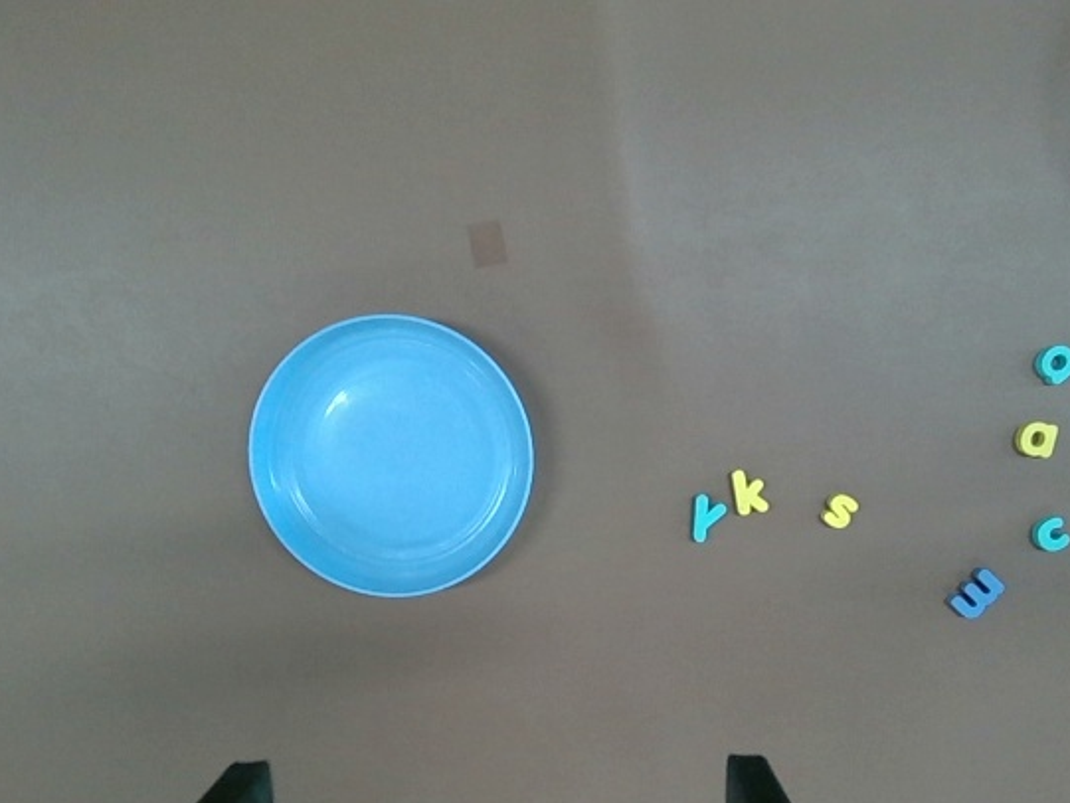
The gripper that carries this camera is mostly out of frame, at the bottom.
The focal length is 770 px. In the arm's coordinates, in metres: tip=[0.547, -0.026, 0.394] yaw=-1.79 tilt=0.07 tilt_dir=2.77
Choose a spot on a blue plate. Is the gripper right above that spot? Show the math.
Blue plate: pixel (390, 453)
Going straight down, the gripper lands at: (544, 481)
Gap right in the picture ≈ -0.110 m
Gap up in the picture ≈ 0.023 m
Picture right, in the arm's axes = (cos(yaw), sin(yaw)) = (cos(-1.79), sin(-1.79)) = (-0.217, -0.976)
Picture up, in the arm's axes = (-sin(yaw), cos(yaw)) = (0.976, -0.217)
Move = gap right * picture right + gap up * picture up = -0.110 * (-0.217, -0.976) + 0.023 * (0.976, -0.217) = (0.046, 0.102) m
Goal = tip + move = (0.547, -0.026) + (0.046, 0.102) = (0.593, 0.076) m
Distance to move = sqrt(0.046^2 + 0.102^2) = 0.112 m
Lined up (within 0.02 m)? 0.112 >= 0.02, so no
